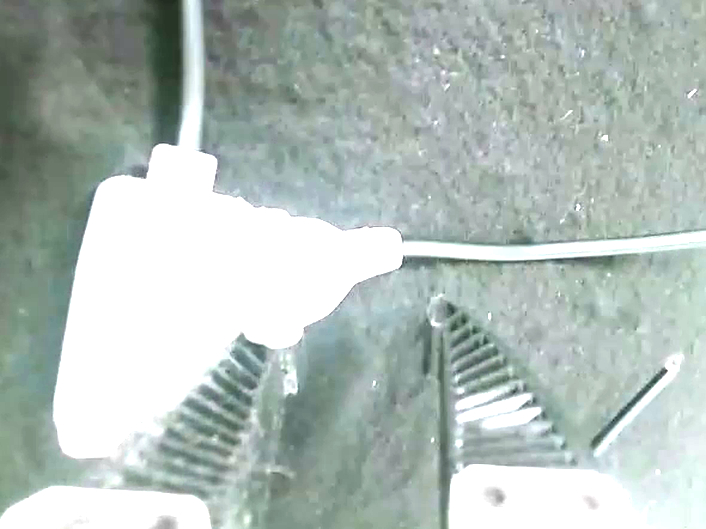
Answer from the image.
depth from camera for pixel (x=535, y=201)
0.161 m
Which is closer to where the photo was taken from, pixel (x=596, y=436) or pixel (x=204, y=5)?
pixel (x=204, y=5)
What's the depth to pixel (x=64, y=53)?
0.099 m
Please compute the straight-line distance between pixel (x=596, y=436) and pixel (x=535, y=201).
0.095 m
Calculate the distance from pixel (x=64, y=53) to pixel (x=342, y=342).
0.088 m
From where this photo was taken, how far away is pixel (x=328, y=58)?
0.122 m
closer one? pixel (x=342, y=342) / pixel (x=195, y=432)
pixel (x=195, y=432)
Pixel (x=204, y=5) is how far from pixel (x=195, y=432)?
0.082 m
